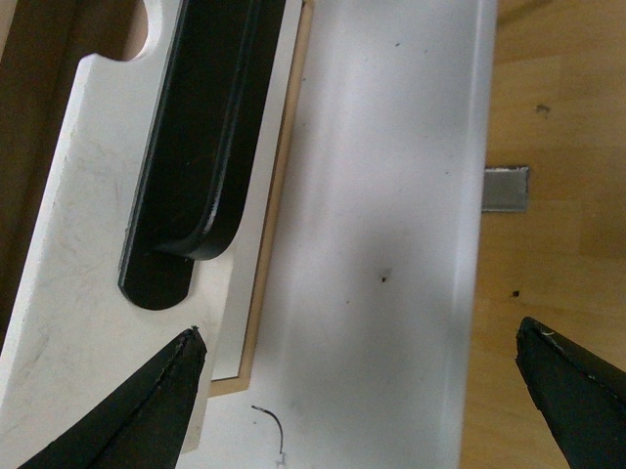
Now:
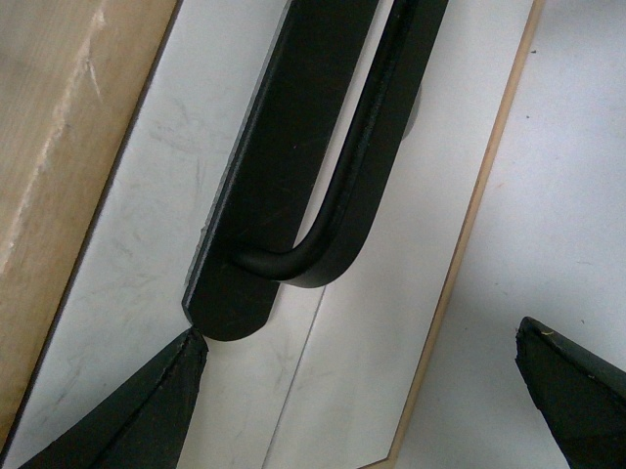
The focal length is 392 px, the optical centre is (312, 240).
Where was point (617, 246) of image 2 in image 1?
[342, 199]
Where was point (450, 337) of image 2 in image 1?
[264, 282]
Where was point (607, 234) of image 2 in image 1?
[337, 192]
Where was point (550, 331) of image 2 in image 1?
on the gripper
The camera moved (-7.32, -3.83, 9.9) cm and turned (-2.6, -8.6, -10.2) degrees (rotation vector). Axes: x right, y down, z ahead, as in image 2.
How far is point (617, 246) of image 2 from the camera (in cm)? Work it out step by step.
Match in image 1: (342, 199)
Lens distortion: small
Corrected for the turn = (342, 199) rotated by (2.6, 8.6, 10.2) degrees = (411, 191)
Parallax in x = 411 - 617 = -206 px
Pixels from centre = 411 - 312 = 99 px
Depth = (focal length × move right - pixels from centre × move ahead) / parallax = (392 × (-7.32) - 99 × 9.9) / (-206) = (-2869.44 - 980.1) / (-206) = -3849.54 / (-206) = 18.7 cm
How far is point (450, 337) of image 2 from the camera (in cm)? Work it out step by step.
Match in image 1: (264, 282)
Lens distortion: small
Corrected for the turn = (264, 282) rotated by (2.6, 8.6, 10.2) degrees = (318, 260)
Parallax in x = 318 - 450 = -132 px
Pixels from centre = 318 - 312 = 6 px
Depth = (focal length × move right - pixels from centre × move ahead) / parallax = (392 × (-7.32) - 6 × 9.9) / (-132) = (-2869.44 - 59.4) / (-132) = -2928.84 / (-132) = 22.2 cm
